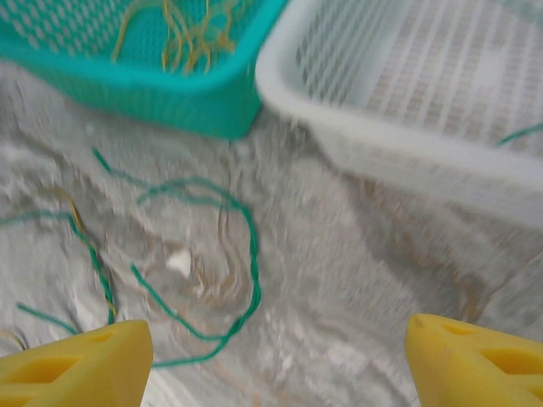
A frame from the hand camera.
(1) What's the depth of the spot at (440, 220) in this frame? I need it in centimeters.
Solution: Approx. 23.6 cm.
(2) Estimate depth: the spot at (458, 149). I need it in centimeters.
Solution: Approx. 14.2 cm.
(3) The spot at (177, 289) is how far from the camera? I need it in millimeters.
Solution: Approx. 243 mm.
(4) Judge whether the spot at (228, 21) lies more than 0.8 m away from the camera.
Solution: No.
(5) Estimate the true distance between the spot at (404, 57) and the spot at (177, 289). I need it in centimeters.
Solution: Approx. 27.5 cm.
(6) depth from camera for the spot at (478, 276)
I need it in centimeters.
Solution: Approx. 21.6 cm.
